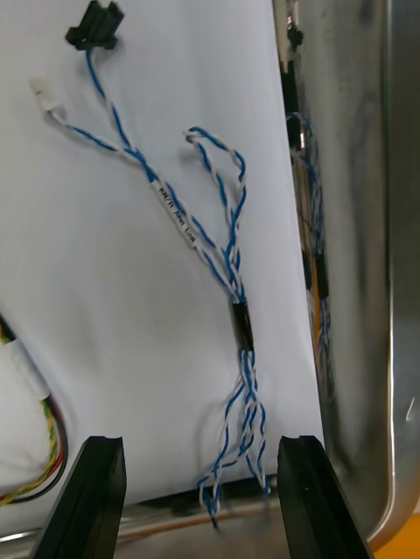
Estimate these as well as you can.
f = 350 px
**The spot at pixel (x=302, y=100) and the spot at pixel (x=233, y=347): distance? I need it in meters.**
0.083 meters

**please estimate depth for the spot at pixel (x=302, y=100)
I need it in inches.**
3.9 inches

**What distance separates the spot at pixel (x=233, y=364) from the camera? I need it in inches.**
5.1 inches

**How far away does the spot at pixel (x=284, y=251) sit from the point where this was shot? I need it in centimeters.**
11.6 centimeters

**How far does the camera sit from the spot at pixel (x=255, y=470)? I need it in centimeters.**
14.8 centimeters

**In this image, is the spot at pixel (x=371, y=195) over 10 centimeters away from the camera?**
No

